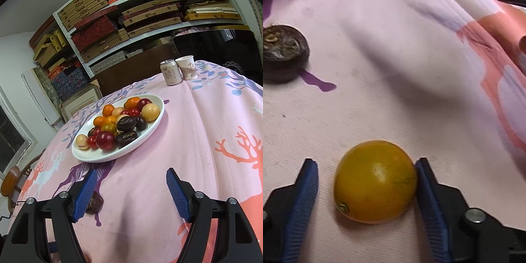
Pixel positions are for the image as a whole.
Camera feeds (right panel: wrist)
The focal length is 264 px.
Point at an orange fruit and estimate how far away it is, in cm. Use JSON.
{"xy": [375, 181], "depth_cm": 10.5}
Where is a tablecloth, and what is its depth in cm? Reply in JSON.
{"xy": [369, 24], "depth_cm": 21.1}
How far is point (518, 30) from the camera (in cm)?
24.2
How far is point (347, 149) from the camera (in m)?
0.143
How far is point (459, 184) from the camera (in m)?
0.134
